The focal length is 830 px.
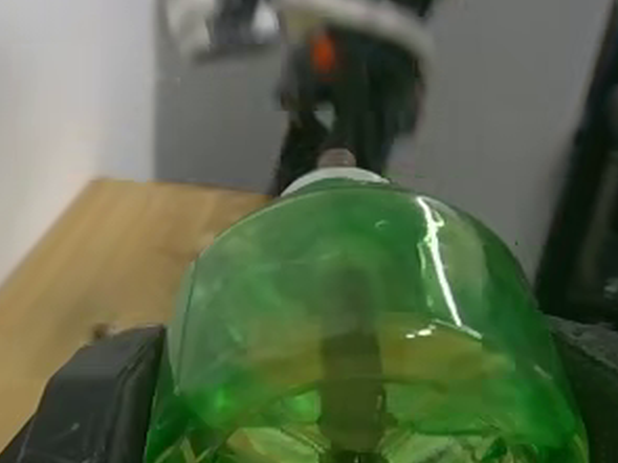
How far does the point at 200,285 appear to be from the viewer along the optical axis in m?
0.09

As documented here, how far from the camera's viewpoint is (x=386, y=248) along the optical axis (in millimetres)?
83

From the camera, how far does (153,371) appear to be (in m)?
0.08

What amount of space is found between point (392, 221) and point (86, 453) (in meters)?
0.04

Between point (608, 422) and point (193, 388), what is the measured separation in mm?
38

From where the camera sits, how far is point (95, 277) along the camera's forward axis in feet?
1.67

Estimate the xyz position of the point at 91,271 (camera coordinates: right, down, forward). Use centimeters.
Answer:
(-13.9, 2.4, 51.7)

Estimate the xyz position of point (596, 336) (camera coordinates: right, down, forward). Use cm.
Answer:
(2.9, 1.1, 8.5)

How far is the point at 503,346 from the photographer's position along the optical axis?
0.07 metres

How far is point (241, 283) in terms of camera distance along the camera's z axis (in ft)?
0.28

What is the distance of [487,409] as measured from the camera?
74 millimetres

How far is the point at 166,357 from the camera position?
8.4 cm

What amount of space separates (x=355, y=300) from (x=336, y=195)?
2.0 centimetres

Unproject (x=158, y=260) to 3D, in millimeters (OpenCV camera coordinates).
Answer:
(-100, 18, 538)

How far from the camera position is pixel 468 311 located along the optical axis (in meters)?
0.08
